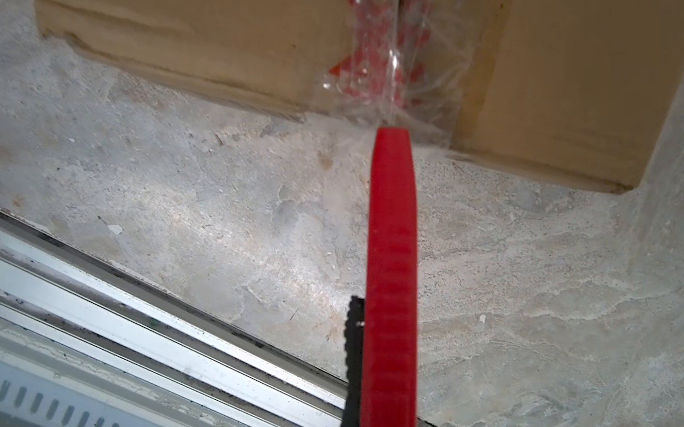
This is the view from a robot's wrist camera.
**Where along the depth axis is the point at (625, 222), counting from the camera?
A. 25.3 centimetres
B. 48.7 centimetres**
A. 25.3 centimetres

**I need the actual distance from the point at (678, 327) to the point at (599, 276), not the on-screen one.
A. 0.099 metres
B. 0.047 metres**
A. 0.099 metres

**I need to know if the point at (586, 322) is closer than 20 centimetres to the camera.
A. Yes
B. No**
B. No

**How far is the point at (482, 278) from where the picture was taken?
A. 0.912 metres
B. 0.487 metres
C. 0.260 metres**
C. 0.260 metres

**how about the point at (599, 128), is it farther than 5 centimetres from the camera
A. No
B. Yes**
B. Yes

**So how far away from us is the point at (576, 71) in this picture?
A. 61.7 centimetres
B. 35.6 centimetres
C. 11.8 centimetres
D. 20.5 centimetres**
C. 11.8 centimetres

